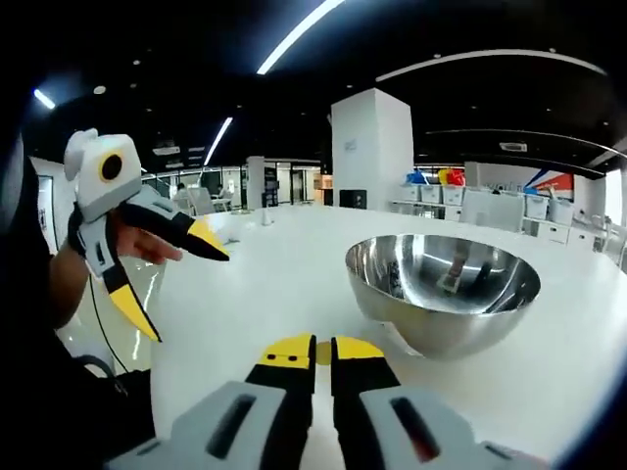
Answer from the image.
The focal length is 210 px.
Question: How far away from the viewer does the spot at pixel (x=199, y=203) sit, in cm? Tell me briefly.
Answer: The spot at pixel (x=199, y=203) has a depth from the camera of 192.9 centimeters.

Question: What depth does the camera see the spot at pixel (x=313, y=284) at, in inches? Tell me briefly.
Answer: From the lens, the spot at pixel (x=313, y=284) is about 13.2 inches away.

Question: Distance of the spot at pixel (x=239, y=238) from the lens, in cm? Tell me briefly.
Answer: Looking through the camera, the spot at pixel (x=239, y=238) is about 64.9 centimeters away.

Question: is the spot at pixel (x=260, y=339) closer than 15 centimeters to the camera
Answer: no

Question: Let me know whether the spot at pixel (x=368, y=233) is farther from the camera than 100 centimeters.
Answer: no

